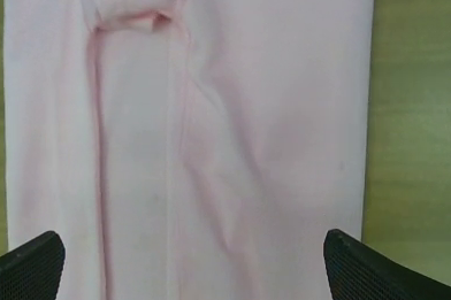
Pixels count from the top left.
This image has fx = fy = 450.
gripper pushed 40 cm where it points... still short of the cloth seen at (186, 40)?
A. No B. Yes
A. No
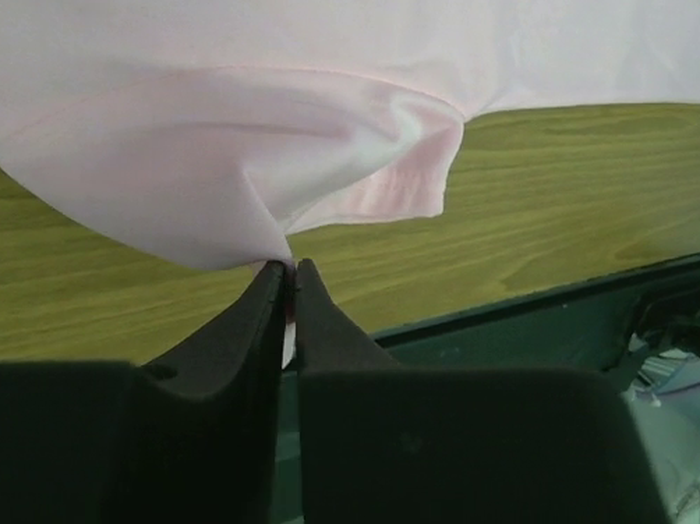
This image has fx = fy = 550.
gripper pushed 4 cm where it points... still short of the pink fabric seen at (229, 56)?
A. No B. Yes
B. Yes
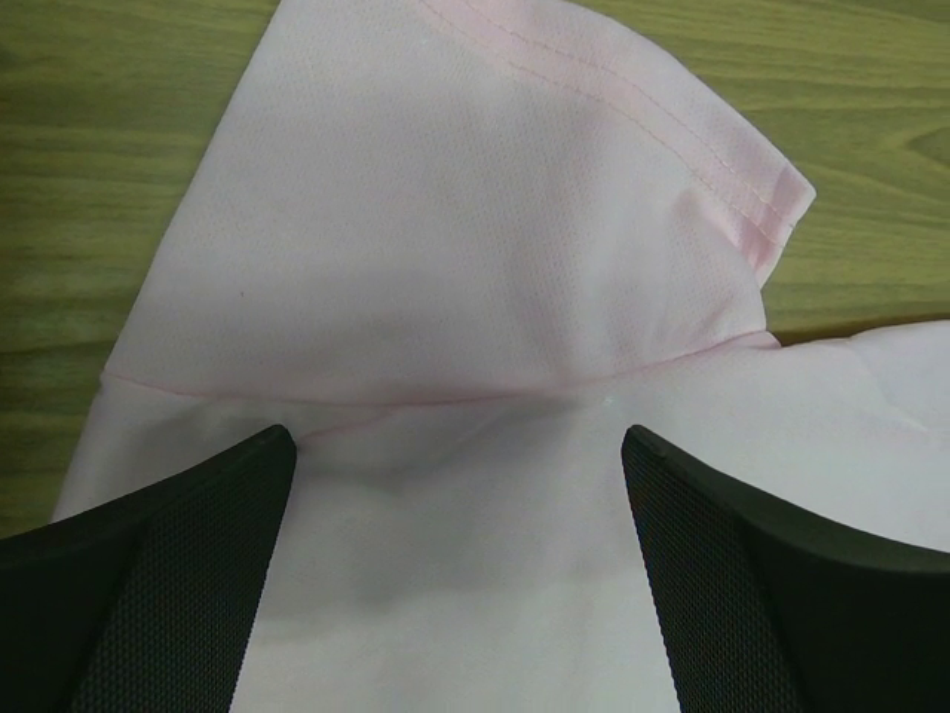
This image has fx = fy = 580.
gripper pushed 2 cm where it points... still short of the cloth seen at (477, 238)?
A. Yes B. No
A. Yes
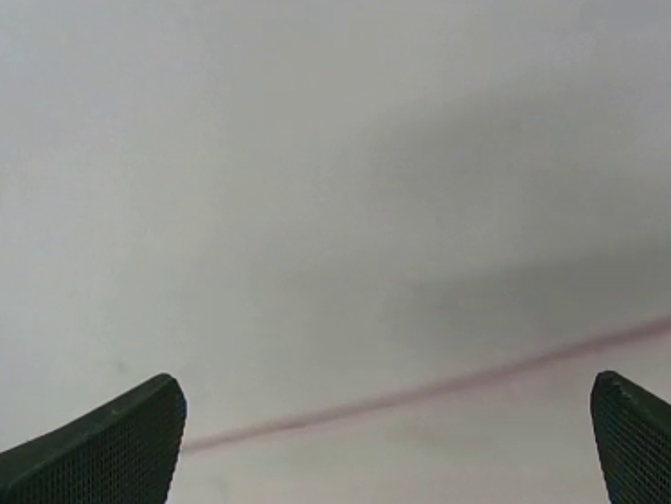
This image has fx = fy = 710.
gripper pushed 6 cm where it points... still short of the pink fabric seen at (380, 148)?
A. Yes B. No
A. Yes
